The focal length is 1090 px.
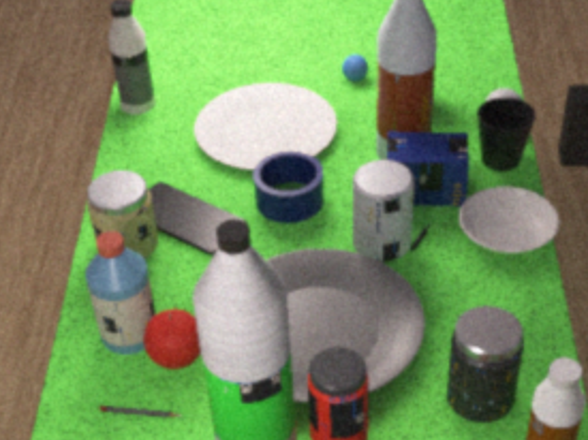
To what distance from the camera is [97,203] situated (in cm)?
133.1

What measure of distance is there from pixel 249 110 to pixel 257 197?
22.7cm

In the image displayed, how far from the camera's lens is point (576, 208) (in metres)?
2.72

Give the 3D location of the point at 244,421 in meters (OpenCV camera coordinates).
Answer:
(-0.049, 0.201, 1.071)

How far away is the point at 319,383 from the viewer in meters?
1.08

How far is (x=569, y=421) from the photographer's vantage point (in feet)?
3.46

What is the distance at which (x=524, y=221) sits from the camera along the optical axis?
1.41 m

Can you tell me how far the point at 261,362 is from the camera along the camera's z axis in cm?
101.7

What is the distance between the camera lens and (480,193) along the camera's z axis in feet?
4.67

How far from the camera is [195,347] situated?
1221mm

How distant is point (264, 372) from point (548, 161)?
198.0 cm

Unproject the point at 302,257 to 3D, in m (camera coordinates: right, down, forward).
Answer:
(0.011, 0.047, 1.359)
